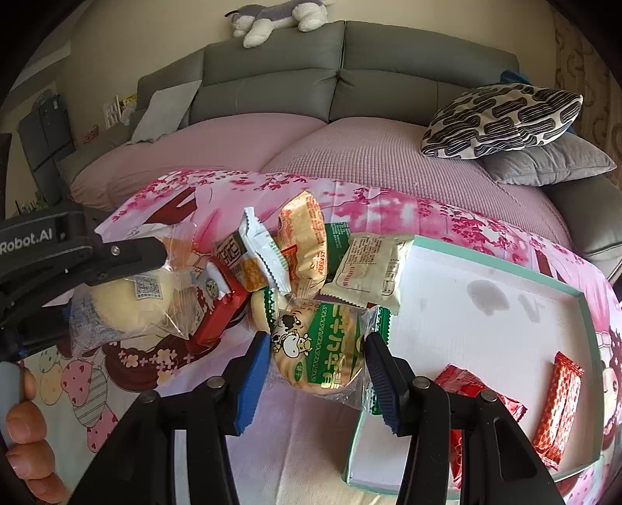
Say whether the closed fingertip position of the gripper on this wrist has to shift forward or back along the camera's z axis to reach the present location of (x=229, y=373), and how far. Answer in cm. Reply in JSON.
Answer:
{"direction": "back", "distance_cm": 4.6}

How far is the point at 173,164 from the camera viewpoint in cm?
54.1

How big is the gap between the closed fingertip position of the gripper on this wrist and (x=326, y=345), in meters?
0.014

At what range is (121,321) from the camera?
9.5 cm

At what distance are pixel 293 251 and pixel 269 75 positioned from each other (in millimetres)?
1040

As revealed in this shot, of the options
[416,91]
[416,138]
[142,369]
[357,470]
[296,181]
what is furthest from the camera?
[416,91]

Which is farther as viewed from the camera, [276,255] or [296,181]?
[296,181]

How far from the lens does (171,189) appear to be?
1.242ft

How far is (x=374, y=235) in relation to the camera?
0.713 ft

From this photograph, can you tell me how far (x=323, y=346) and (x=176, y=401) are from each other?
7.3cm

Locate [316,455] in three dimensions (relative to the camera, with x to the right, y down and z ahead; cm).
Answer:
(0.1, 12.7, 13.3)

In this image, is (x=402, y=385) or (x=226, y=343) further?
(x=226, y=343)

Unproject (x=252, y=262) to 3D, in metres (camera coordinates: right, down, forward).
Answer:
(-0.046, -0.009, 0.170)

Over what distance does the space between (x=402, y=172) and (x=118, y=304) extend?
1.460ft

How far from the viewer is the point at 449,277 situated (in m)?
0.229

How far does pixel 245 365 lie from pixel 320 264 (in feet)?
0.342

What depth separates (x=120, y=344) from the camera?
7.36 inches

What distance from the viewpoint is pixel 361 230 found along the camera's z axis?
28.5 centimetres

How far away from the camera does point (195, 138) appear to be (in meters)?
0.673

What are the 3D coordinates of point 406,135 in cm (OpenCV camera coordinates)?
(23.6, -36.0, 51.3)

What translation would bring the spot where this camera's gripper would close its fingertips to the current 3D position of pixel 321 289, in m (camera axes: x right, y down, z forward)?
(0.004, -0.024, 0.067)

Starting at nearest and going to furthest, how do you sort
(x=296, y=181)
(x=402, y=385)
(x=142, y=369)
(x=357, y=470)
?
(x=402, y=385) < (x=357, y=470) < (x=142, y=369) < (x=296, y=181)

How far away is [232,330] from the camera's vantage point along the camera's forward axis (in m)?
0.204

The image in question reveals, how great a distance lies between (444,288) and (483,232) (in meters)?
0.140

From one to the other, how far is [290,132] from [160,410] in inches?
30.51

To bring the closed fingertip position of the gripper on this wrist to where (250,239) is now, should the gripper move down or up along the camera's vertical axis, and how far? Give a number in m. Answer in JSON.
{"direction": "up", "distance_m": 0.062}

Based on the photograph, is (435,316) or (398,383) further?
(435,316)
